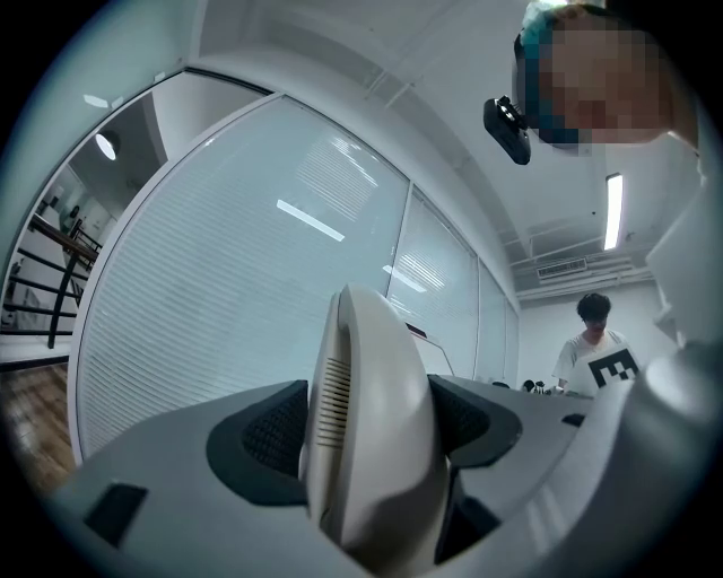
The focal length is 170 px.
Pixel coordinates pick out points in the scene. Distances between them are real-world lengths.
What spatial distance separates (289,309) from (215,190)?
1.696 ft

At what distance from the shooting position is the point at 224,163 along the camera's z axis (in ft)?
1.51

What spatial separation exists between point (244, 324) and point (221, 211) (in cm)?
39.2

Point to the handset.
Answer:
(373, 440)

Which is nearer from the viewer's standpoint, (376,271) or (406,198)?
(376,271)

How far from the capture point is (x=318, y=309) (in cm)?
59.9

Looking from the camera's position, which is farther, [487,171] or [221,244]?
[487,171]

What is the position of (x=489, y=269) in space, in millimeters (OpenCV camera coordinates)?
(1491, -243, 1722)

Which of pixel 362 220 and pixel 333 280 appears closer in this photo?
pixel 333 280

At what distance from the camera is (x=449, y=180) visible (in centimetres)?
152.8

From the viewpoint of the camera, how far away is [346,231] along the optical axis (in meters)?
0.72

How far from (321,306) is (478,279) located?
5.041 ft

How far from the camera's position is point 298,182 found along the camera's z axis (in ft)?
2.06

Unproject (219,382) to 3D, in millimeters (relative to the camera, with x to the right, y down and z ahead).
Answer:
(-426, 277, 384)

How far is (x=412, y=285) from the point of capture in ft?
2.92

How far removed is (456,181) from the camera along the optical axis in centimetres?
166.5

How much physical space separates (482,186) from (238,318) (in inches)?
108.68

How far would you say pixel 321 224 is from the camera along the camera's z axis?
2.160 feet
